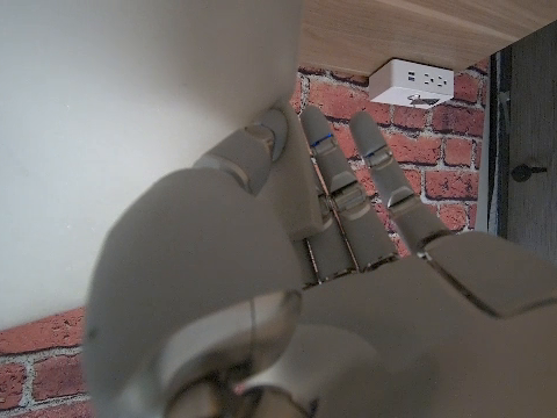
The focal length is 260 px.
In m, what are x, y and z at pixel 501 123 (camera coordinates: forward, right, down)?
(1.390, 1.298, -0.455)

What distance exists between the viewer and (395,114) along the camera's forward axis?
0.523 meters

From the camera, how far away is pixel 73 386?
0.399 m

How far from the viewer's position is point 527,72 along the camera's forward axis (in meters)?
1.255

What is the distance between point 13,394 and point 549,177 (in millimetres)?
1889

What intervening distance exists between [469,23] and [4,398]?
30.96 inches

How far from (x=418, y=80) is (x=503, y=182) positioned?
141.4cm

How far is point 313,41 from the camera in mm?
391

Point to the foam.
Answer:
(91, 138)

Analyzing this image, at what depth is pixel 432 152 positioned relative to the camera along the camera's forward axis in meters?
0.544

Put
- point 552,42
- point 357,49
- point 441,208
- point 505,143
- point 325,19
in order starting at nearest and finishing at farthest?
point 325,19
point 357,49
point 441,208
point 552,42
point 505,143

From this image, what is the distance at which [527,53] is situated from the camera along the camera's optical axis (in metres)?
1.257

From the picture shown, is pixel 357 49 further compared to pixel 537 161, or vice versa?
pixel 537 161

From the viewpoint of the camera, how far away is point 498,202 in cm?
139.1

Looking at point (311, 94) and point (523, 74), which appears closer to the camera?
point (311, 94)

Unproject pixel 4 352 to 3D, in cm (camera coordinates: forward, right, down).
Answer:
(37.9, -36.3, 17.7)

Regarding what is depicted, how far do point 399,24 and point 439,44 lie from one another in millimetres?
90

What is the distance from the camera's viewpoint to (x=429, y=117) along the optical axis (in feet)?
1.774
